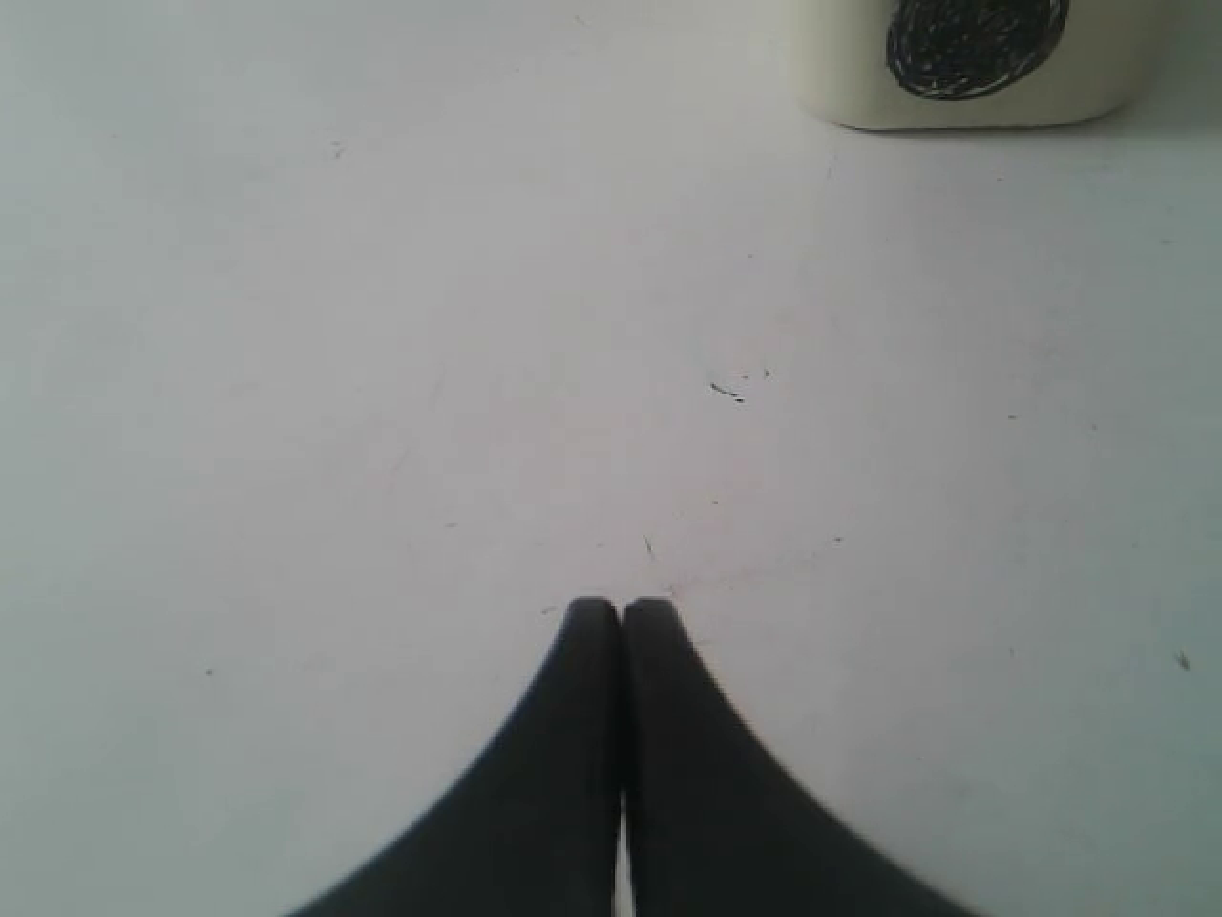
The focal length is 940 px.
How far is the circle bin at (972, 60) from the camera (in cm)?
39.0
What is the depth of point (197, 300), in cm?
38.9
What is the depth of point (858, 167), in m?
0.414
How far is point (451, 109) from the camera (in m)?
0.488
